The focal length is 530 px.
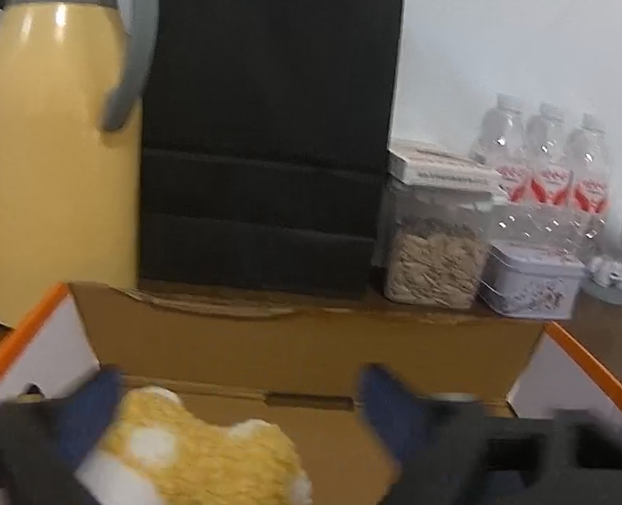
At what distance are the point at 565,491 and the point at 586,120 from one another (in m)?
0.642

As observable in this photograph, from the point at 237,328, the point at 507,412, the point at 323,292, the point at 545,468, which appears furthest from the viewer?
the point at 323,292

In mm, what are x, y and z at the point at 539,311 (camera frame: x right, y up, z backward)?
(248, -64, -536)

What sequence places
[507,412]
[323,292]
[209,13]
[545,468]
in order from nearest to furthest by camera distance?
[545,468], [507,412], [209,13], [323,292]

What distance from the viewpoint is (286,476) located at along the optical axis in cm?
21.2

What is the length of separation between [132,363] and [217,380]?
57 millimetres

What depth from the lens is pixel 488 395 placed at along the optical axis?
1.182 feet

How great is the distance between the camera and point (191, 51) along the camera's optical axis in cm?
46.5

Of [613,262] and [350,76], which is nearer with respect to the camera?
[350,76]

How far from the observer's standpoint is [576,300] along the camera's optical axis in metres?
0.609

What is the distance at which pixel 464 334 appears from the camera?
340 millimetres

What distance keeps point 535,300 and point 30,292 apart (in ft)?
1.580

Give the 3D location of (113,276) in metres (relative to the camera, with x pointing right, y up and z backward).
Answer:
(-0.154, -0.019, -0.398)

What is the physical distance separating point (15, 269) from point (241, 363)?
0.185 metres

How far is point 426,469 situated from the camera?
0.078 meters

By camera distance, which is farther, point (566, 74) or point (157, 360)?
point (566, 74)

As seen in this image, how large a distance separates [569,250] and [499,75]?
8.97 inches

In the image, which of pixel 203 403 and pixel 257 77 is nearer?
pixel 203 403

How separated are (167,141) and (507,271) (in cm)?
36.6

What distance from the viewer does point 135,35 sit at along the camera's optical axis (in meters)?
0.312

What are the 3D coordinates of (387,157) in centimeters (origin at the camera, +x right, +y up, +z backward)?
(7.3, 8.9, -49.5)

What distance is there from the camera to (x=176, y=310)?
0.316 m

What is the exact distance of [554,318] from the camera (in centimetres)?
54.2
